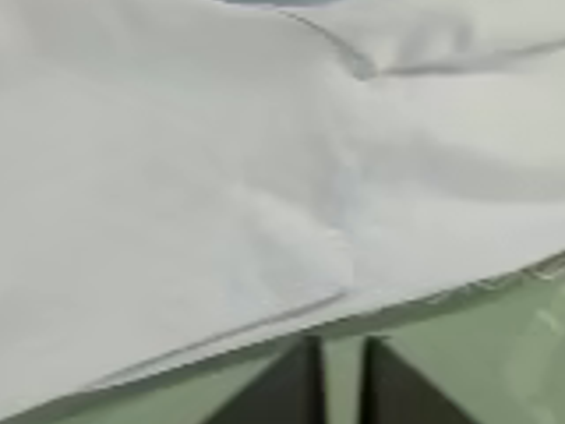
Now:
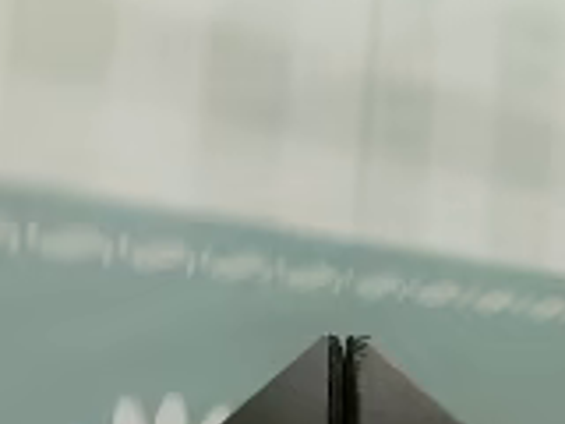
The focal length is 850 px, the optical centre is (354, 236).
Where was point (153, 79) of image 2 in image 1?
out of view
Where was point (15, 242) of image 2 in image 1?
out of view
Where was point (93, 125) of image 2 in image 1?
out of view
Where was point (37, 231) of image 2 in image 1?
out of view
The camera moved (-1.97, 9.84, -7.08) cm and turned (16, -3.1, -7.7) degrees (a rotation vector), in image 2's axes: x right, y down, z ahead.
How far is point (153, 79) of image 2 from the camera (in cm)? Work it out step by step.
In image 1: out of view, so can't triangulate
Depth by eye ≈ 34.2 cm
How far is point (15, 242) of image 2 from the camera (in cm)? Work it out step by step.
In image 1: out of view, so can't triangulate
Depth by eye ≈ 31.1 cm
